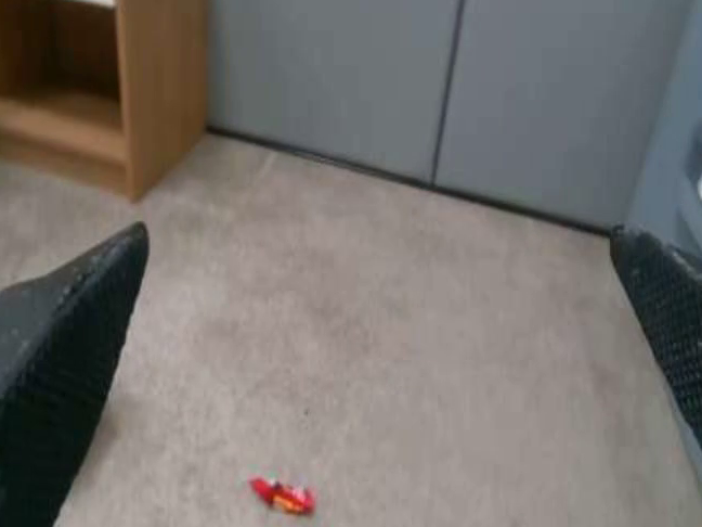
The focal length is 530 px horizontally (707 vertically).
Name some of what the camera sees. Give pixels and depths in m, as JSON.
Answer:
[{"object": "tiny red wrapper", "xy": [282, 496], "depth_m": 0.612}]

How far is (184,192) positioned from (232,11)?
343 mm

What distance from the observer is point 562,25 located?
1039 millimetres

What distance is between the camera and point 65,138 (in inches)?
40.33

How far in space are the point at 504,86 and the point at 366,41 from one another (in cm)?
30.1

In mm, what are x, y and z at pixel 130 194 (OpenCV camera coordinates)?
(-429, -100, 1004)

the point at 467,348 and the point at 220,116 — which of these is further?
the point at 220,116

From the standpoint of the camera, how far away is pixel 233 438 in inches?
26.27

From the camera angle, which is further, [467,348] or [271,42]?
[271,42]

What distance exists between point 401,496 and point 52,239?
26.52 inches

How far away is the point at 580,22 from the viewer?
1.030 m

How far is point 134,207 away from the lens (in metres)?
0.992

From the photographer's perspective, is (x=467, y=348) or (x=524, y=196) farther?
(x=524, y=196)

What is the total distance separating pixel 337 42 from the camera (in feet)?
3.760

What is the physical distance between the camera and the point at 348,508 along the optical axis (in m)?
0.623

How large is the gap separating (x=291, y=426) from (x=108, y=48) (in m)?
0.885

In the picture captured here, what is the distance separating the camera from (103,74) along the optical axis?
1223mm

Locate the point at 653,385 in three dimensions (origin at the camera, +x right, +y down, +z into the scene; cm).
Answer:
(48.6, 14.7, 86.8)
